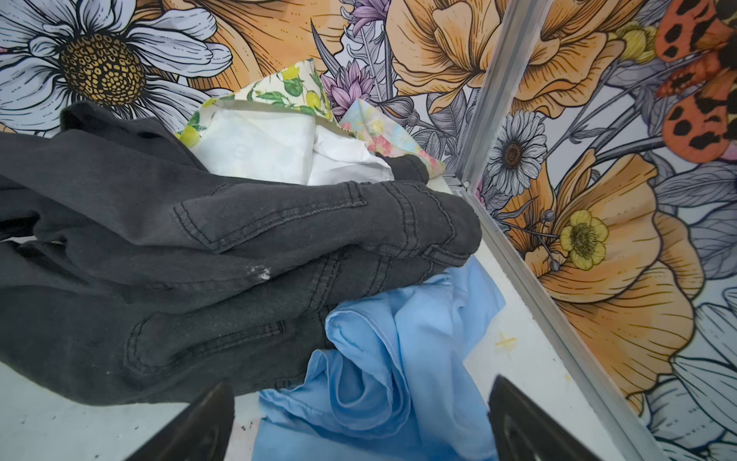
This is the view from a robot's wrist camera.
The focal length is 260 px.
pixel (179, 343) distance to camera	6.2 inches
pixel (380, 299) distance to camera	7.1 inches
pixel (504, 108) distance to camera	16.3 inches
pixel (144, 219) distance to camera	7.2 inches
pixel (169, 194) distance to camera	8.1 inches
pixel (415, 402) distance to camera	5.9 inches
